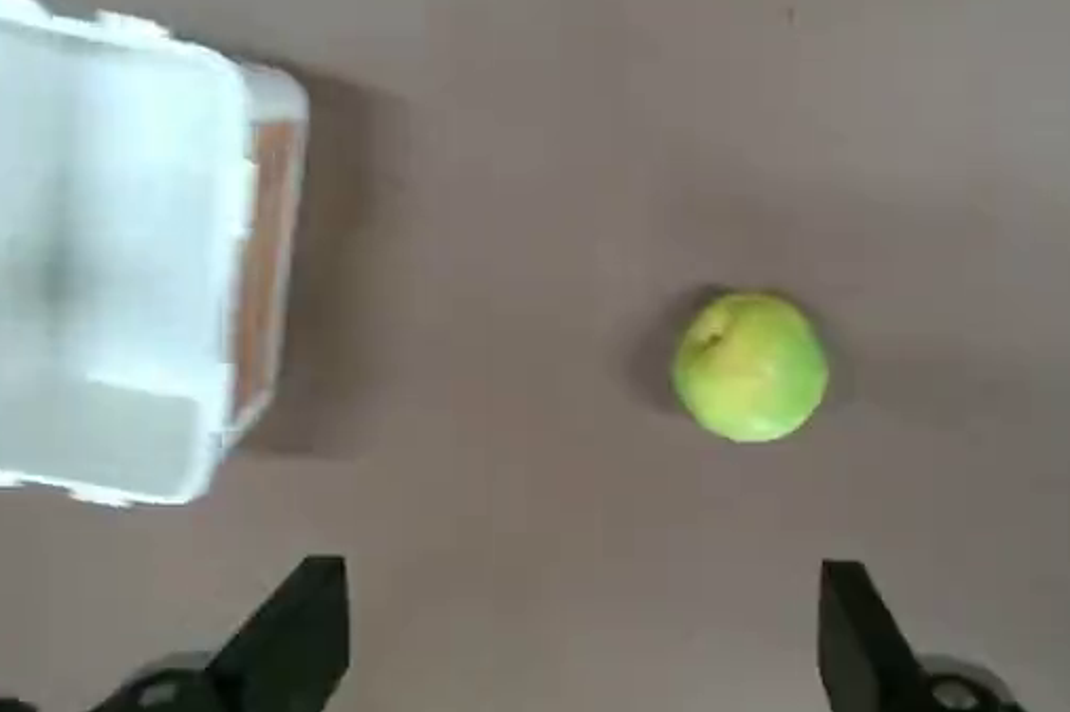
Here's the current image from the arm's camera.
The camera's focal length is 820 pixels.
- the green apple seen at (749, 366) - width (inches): 3.3
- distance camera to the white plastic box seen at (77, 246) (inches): 17.9
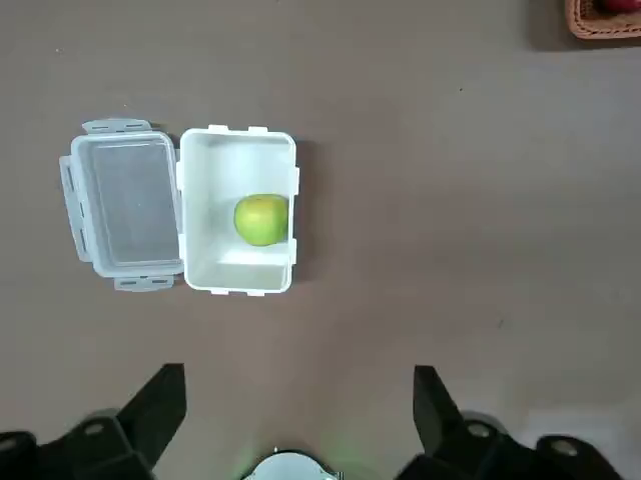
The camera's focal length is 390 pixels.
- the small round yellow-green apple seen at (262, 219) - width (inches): 2.9
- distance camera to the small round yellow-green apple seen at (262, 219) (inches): 20.4
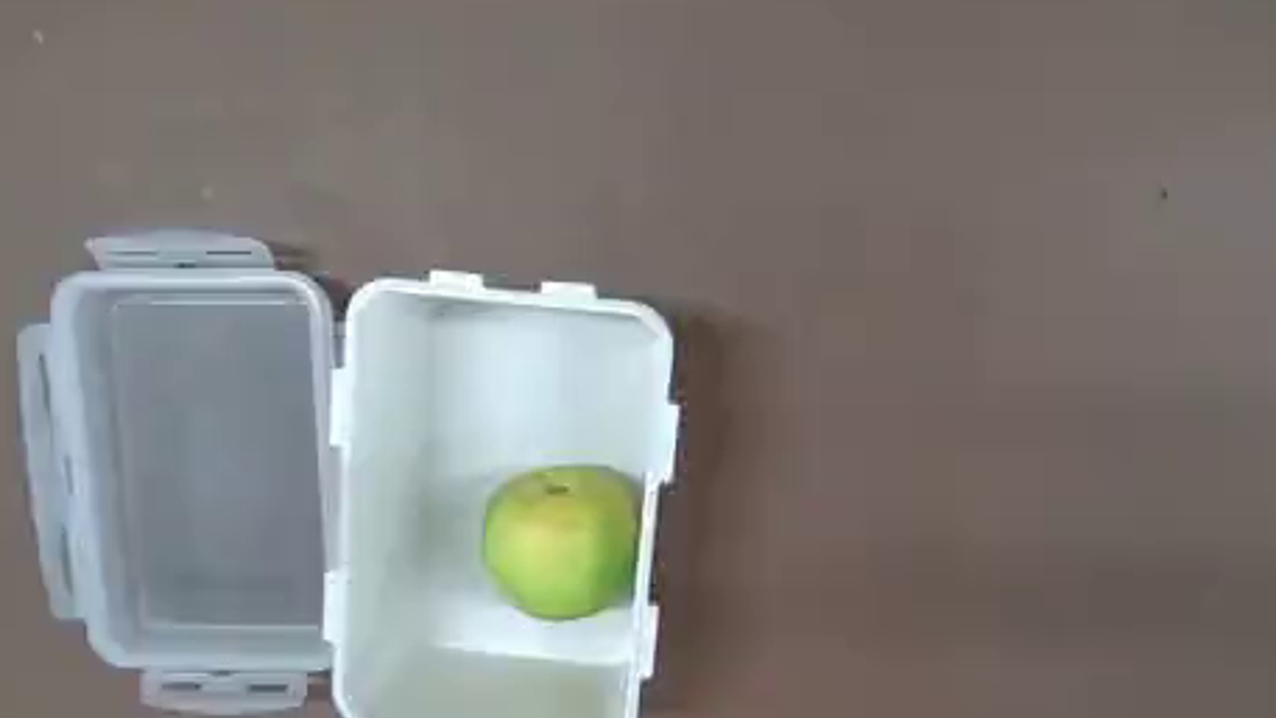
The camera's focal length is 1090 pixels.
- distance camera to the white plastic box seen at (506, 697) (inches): 22.8
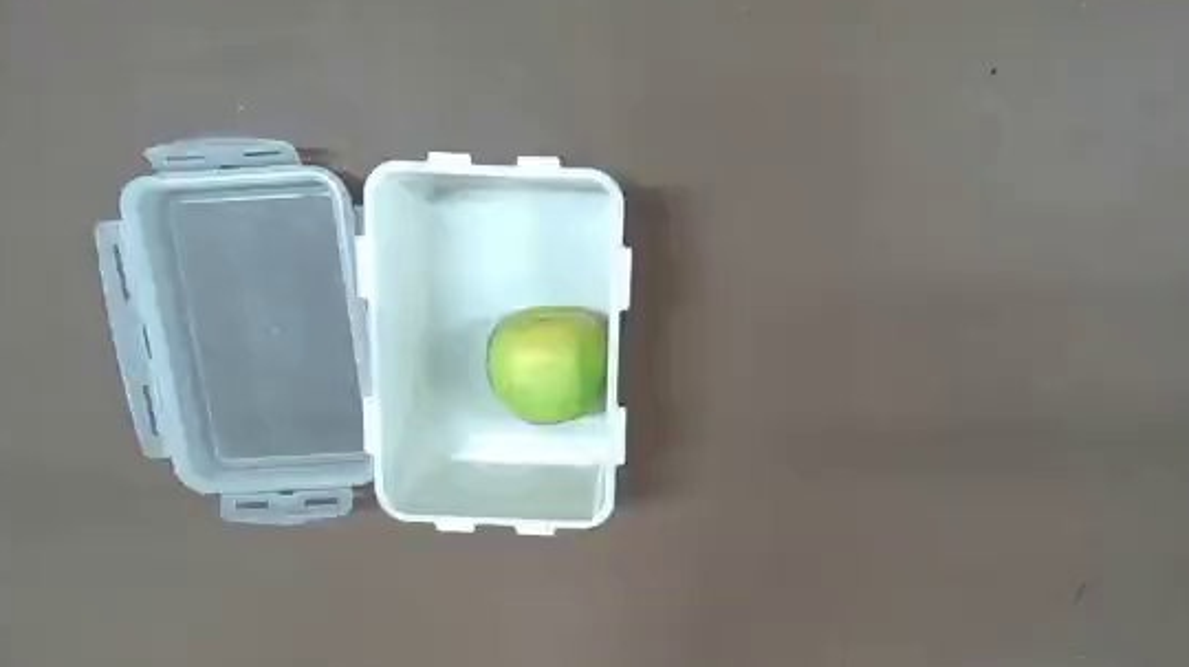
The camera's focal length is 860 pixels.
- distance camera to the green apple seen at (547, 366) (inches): 20.1
